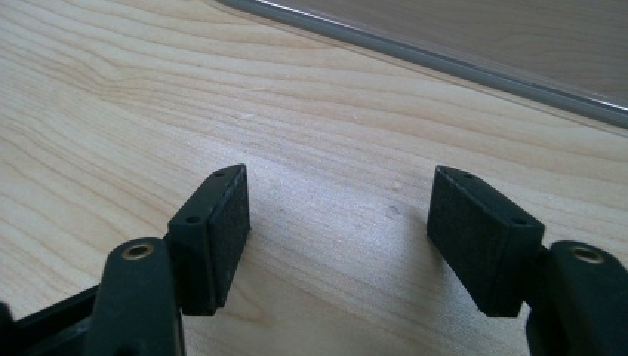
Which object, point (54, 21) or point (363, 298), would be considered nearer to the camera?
point (363, 298)

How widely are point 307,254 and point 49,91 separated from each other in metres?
0.130

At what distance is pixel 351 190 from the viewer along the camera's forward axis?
0.112 metres

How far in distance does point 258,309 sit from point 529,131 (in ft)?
0.392

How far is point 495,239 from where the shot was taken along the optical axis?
6.6cm

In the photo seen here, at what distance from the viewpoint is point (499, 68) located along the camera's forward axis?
13.9 centimetres

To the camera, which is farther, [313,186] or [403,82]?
[403,82]

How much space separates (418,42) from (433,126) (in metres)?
0.047

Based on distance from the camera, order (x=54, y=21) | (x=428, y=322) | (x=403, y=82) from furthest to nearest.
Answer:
(x=54, y=21), (x=403, y=82), (x=428, y=322)

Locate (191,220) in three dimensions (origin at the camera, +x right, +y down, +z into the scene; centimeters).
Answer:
(-2.5, 0.9, 6.6)

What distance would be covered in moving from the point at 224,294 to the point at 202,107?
0.276 ft

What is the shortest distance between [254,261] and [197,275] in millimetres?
36

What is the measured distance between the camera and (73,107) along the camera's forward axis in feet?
0.429

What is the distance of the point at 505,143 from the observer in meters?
0.122

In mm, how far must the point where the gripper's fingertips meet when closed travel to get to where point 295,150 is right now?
24

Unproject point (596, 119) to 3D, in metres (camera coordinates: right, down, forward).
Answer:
(0.113, -0.023, 0.128)

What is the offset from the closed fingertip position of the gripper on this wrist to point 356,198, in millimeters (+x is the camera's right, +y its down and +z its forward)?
(6, 0, -2)

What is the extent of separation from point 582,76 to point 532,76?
0.071 feet

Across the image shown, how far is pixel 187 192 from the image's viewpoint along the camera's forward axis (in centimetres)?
11.2

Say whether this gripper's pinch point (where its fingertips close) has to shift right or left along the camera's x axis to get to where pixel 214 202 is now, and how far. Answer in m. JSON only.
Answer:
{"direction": "left", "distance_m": 0.031}

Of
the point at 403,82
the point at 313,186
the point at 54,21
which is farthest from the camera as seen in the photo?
the point at 54,21

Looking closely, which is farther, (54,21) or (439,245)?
(54,21)

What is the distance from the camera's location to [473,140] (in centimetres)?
12.3

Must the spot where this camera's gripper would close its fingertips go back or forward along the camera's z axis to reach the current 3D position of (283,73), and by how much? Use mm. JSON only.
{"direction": "forward", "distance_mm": 28}

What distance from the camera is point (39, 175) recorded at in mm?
115

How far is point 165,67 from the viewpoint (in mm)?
142

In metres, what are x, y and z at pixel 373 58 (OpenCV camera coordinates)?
(0.027, -0.053, 0.144)
